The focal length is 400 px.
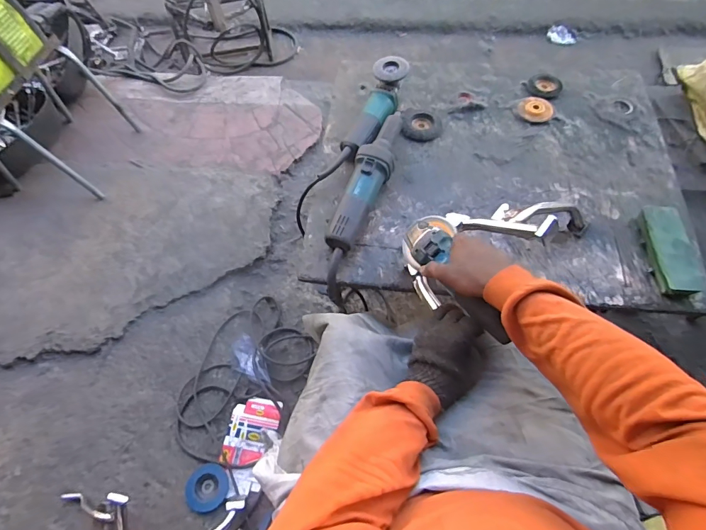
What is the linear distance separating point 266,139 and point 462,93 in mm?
741

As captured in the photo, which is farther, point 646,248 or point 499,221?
point 646,248

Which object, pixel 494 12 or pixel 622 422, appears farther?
pixel 494 12

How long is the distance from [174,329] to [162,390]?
0.564 ft

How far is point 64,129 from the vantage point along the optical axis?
155.0cm

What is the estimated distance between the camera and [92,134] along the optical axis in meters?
1.563

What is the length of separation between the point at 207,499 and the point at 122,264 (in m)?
0.718

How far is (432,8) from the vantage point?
189.4 cm

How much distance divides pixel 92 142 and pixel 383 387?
154.9 cm

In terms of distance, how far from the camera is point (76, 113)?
1.561m

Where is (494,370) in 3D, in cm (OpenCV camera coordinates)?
(21.1, 15.7, 60.0)

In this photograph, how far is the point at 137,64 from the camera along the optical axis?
69.23 inches

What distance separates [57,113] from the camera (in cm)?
146.3

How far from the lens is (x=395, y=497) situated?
0.439 meters

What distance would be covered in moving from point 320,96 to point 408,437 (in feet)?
4.484

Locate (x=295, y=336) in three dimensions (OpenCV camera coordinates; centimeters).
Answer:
(-16.1, 20.3, 113.8)

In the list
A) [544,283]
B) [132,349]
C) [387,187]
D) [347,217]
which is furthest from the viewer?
[132,349]

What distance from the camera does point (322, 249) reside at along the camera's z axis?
799mm

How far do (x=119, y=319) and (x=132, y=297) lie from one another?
0.071 metres

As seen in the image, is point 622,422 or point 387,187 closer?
point 622,422

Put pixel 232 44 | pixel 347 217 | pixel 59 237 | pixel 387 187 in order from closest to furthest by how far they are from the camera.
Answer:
pixel 347 217
pixel 387 187
pixel 59 237
pixel 232 44

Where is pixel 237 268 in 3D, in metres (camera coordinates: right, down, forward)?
(-0.350, 0.010, 1.225)

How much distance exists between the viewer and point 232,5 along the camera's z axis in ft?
5.342
